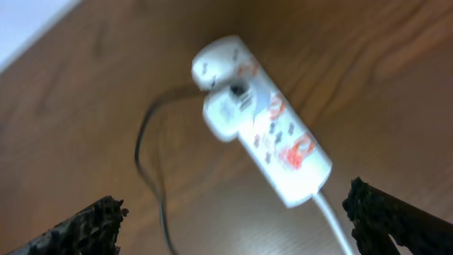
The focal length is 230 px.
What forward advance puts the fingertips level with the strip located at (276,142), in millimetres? about 156 millimetres
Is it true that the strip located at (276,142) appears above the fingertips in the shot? yes
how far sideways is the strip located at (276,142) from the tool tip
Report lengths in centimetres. right by 5.7 centimetres
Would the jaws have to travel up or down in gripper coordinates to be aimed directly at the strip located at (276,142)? down
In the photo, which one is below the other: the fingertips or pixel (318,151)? the fingertips
